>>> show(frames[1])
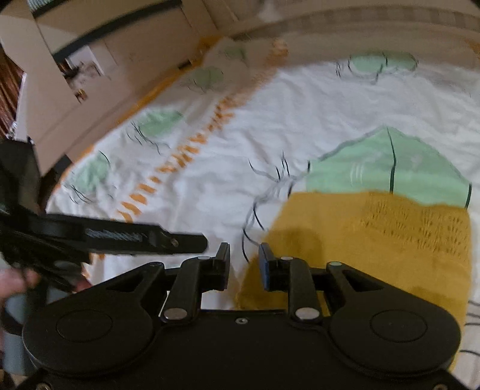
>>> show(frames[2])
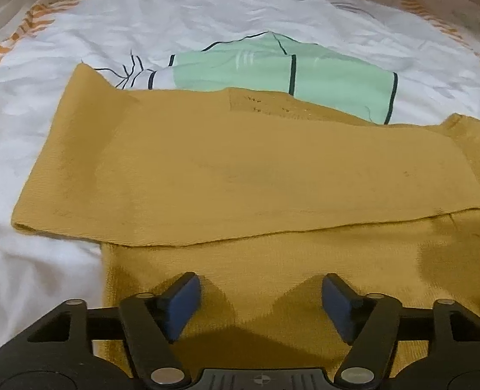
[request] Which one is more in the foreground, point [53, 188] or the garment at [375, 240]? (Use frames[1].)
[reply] garment at [375, 240]
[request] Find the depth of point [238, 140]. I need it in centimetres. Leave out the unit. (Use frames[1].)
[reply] 43.7
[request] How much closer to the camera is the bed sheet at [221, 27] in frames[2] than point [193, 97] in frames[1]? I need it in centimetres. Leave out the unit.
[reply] 27.4
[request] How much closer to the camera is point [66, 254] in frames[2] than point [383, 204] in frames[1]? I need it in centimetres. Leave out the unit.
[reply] 5.6
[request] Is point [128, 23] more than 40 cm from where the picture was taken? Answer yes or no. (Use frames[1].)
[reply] Yes.
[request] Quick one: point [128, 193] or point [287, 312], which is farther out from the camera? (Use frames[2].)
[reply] point [128, 193]
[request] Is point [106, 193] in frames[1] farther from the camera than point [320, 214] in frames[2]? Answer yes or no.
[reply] Yes.
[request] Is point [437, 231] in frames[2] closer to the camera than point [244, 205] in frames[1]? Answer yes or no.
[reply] Yes.
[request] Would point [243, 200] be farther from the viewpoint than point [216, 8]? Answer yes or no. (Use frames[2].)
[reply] No.
